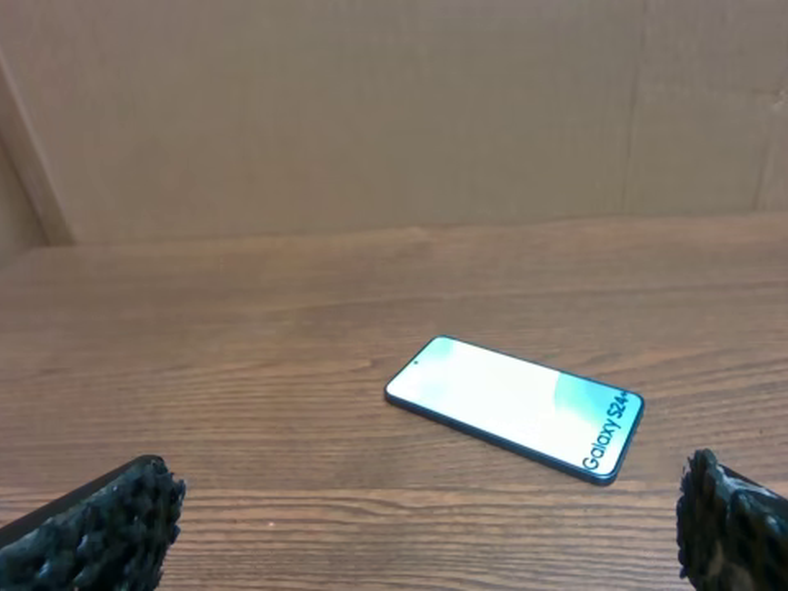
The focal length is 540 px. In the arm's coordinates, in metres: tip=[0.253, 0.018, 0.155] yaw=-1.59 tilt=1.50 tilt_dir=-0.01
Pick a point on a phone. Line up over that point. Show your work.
Phone: pixel (514, 407)
Spot straight below the gripper: below the picture
Offset right in the picture: about 0.041 m
Offset up in the picture: about 0.193 m
Picture right, in the arm's axes = (cos(yaw), sin(yaw)) = (cos(-1.59), sin(-1.59)) = (-0.019, -1.000)
Picture up, in the arm's axes = (-sin(yaw), cos(yaw)) = (1.000, -0.019)
Move = offset right * picture right + offset up * picture up = 0.041 * (-0.019, -1.000) + 0.193 * (1.000, -0.019) = (0.192, -0.045) m
Target = tip + move = (0.253, 0.018) + (0.192, -0.045) = (0.445, -0.027) m
Length of the move = sqrt(0.192^2 + (-0.045)^2) = 0.197 m
Lined up before the move (within 0.02 m)? 0.197 >= 0.02, so no
